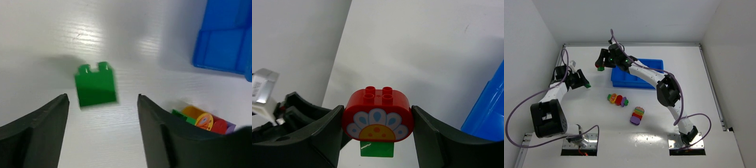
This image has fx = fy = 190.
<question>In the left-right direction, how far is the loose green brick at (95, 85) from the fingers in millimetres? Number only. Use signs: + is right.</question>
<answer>-5</answer>
